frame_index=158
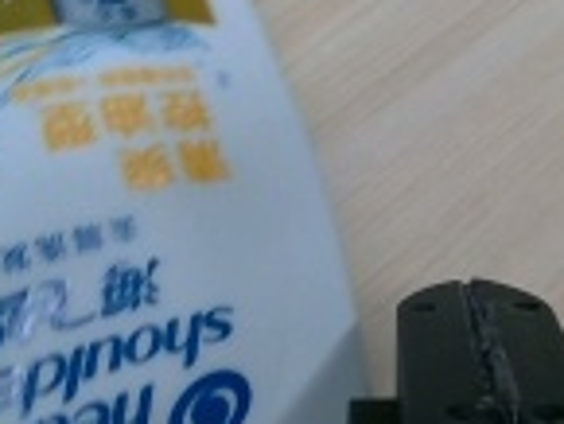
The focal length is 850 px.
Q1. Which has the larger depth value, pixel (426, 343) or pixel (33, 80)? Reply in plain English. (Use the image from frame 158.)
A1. That would be pixel (33, 80).

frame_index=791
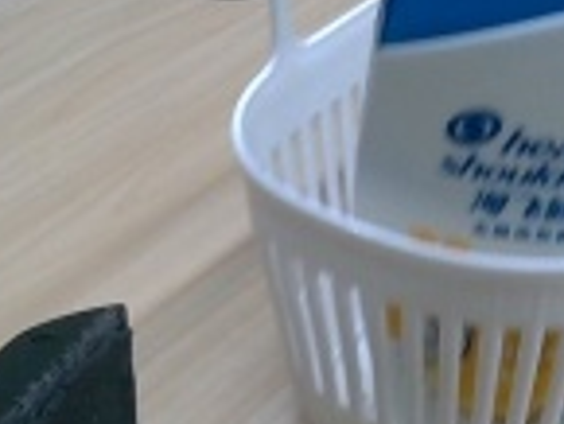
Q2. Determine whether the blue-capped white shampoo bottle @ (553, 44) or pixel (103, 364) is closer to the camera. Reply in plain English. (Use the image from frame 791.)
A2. Pixel (103, 364) is the nearer one.

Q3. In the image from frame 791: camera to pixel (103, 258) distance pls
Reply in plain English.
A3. Looks like 307 millimeters.

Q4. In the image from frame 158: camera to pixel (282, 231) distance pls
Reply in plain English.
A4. Depth: 123 millimeters.

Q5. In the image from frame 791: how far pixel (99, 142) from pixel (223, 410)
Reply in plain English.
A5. About 149 millimeters.

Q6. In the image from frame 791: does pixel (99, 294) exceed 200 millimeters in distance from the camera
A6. yes

